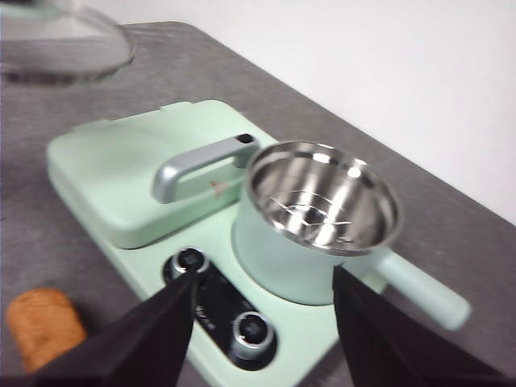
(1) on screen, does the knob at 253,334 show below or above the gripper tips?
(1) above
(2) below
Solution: 2
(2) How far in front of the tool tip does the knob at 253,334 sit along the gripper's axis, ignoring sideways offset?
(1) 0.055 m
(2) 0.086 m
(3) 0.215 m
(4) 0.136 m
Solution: 4
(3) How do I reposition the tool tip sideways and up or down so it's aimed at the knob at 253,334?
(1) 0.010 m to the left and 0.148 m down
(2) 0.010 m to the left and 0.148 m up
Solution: 1
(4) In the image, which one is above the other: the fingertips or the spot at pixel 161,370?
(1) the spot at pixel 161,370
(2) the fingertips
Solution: 2
